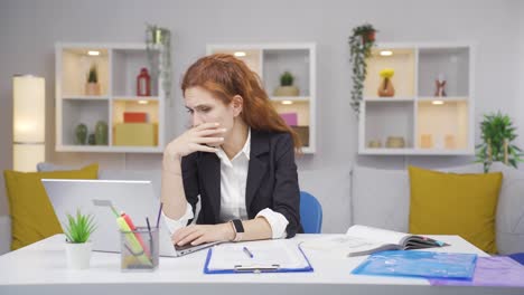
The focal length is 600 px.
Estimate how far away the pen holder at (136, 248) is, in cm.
132.4
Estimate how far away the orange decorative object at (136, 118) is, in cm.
486.7
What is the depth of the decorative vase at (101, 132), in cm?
480.5
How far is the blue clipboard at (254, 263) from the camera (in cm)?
129.1
